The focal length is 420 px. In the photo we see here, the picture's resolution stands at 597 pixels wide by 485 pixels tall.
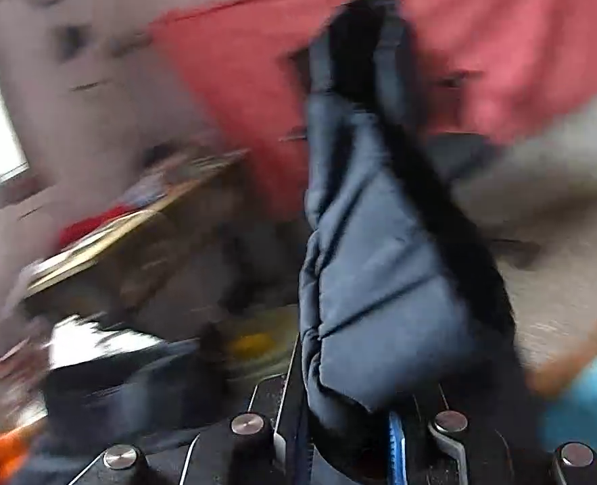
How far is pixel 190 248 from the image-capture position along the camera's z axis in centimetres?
113.8

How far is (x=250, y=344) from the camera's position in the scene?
3.192ft

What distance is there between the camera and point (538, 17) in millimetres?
1182

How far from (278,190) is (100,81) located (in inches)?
34.58

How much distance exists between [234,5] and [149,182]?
786 millimetres

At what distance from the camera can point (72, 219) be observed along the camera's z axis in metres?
1.180

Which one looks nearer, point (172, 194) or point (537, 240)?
point (172, 194)

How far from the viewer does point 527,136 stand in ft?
4.633

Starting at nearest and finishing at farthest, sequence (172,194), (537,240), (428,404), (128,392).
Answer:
(428,404) < (128,392) < (172,194) < (537,240)

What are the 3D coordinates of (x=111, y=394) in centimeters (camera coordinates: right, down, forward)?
(-24.5, 19.4, 47.0)

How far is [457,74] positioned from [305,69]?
55.1 centimetres

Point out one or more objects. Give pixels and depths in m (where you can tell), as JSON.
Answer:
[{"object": "cluttered desk", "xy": [136, 233], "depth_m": 0.946}, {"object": "sleeve cuff", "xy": [379, 240]}]

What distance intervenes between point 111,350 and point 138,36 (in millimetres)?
1405

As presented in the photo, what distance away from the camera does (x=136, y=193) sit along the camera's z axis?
1242mm

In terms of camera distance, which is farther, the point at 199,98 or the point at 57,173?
the point at 199,98

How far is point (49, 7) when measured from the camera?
1199mm

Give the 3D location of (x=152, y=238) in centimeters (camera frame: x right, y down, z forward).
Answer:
(-37.0, -0.8, 100.3)

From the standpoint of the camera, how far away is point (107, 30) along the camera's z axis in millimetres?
1488
